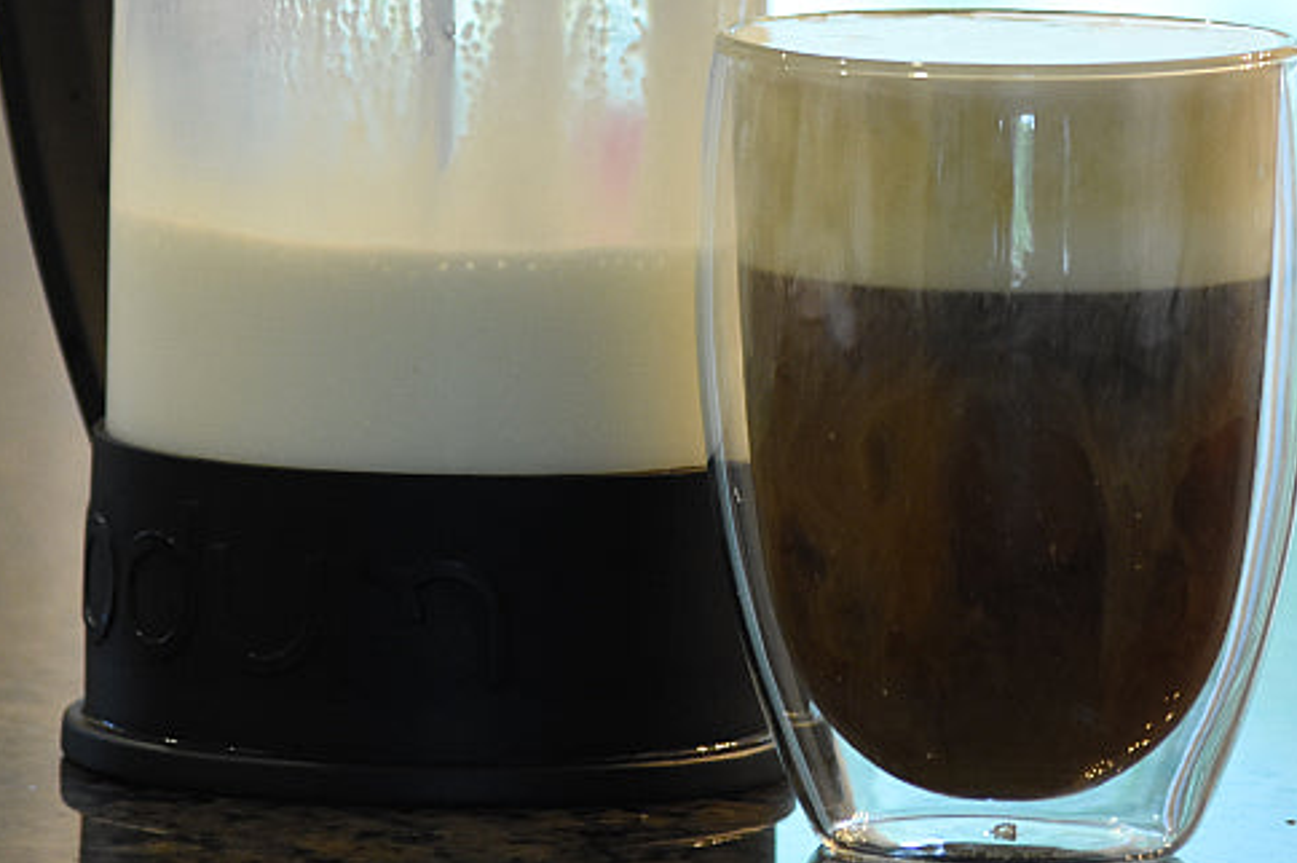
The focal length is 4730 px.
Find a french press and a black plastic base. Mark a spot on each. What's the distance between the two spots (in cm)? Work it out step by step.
French press: pixel (381, 57), depth ≈ 67.5 cm
Black plastic base: pixel (411, 636), depth ≈ 67.4 cm
Gap across the image ≈ 8.3 cm
Depth gap = 67.5 - 67.4 = 0.1 cm
Total distance = √(gap across the image² + depth gap²) = √(8.3² + 0.1²) = 8.3 cm
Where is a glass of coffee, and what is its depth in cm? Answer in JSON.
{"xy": [1006, 414], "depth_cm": 63.1}
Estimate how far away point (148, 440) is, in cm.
69.4
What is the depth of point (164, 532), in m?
0.688
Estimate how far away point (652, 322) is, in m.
0.682
